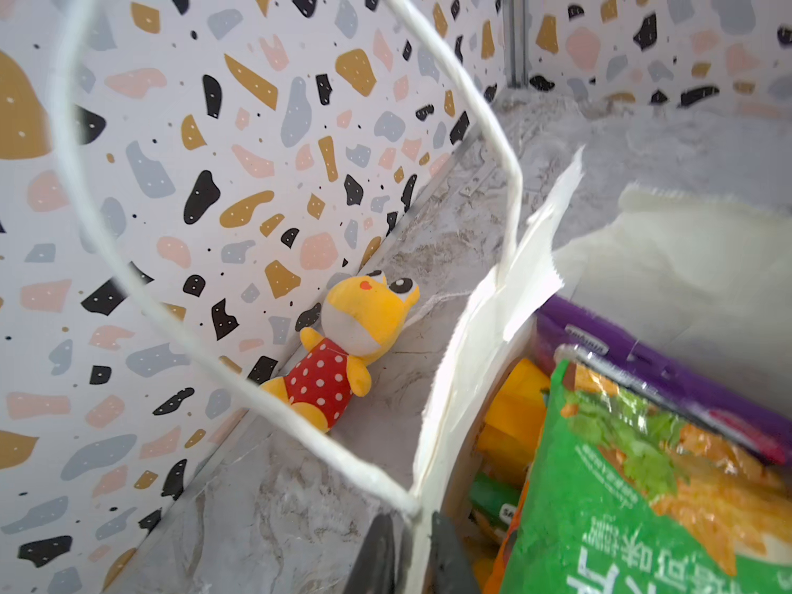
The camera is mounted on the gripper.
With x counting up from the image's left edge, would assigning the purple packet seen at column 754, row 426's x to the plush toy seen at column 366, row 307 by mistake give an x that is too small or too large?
too large
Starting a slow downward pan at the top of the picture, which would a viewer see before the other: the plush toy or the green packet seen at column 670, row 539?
the plush toy
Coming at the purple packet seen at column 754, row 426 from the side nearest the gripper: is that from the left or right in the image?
left
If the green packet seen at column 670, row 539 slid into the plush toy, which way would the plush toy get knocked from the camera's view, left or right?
left
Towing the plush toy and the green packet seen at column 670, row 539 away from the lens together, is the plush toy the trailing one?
no
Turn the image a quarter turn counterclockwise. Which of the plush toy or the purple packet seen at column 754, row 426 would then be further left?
the plush toy
